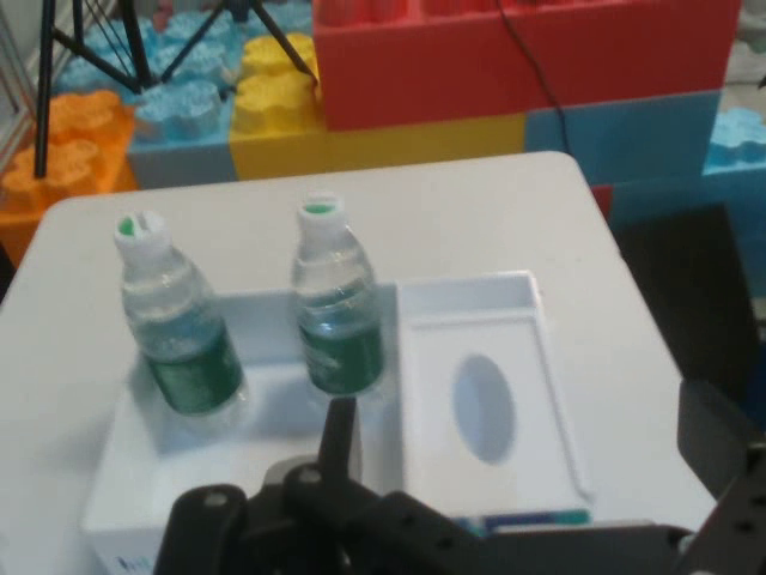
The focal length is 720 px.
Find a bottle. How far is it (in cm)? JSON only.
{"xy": [333, 280], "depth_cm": 47.4}
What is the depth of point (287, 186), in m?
0.805
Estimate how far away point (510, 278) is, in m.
0.561
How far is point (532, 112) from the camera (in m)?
1.074
